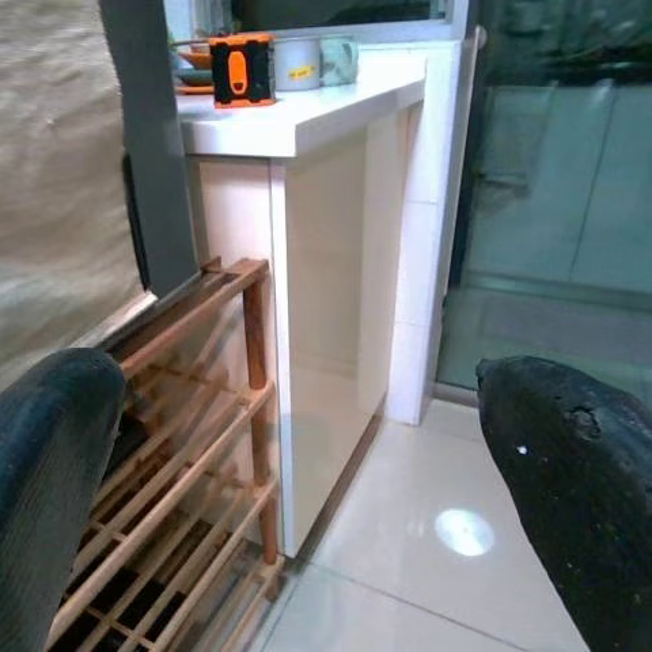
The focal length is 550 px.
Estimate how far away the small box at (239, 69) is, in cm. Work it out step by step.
Physical span ≈ 7.9 cm
Endpoints: (212, 71), (273, 68)
Apparent span = √((273 - 212)² + (71 - 68)²) = 61 px
Distance = focal length · physical span / apparent span = 550 · 7.9 / 61 = 71.2 cm
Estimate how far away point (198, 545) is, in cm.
74.5
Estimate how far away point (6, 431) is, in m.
0.068
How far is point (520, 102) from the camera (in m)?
1.035
